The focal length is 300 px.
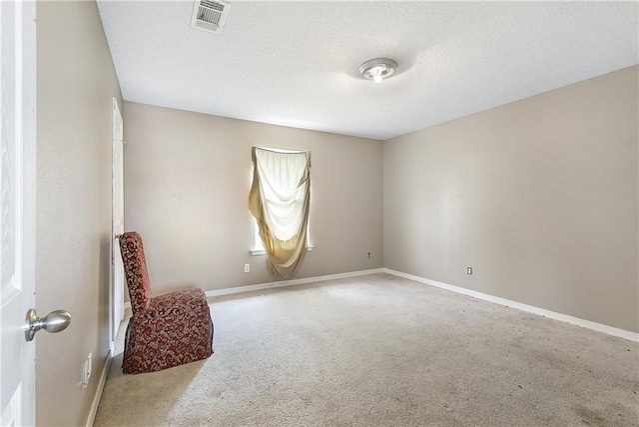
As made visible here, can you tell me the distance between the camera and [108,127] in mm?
2336

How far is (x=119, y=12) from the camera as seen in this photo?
1.99 metres

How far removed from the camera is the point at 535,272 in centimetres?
344

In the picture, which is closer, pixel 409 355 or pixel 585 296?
pixel 409 355

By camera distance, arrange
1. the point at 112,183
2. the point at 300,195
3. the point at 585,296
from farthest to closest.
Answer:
the point at 300,195 → the point at 585,296 → the point at 112,183

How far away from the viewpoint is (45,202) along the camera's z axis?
108 centimetres

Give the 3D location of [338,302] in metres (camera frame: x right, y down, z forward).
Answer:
(0.25, 1.12, 3.83)

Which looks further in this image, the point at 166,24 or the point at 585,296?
the point at 585,296

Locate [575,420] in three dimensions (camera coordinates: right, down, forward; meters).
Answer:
(1.46, 1.18, 1.72)

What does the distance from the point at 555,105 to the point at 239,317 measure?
13.5ft

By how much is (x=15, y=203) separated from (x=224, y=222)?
3631mm

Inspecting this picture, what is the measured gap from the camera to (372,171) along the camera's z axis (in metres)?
5.52

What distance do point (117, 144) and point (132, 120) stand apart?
0.95 metres

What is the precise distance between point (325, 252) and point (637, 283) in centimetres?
359

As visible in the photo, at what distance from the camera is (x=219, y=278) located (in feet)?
13.6

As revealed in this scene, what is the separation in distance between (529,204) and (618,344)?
1512 mm

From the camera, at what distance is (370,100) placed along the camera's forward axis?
3572 mm

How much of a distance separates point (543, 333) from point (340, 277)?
286 cm

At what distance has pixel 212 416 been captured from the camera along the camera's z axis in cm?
176

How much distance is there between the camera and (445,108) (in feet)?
12.6

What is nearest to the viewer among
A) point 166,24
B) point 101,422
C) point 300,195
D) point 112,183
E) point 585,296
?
point 101,422

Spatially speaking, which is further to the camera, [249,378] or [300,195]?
[300,195]

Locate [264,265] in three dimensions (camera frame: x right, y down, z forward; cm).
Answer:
(-82, 77, 449)
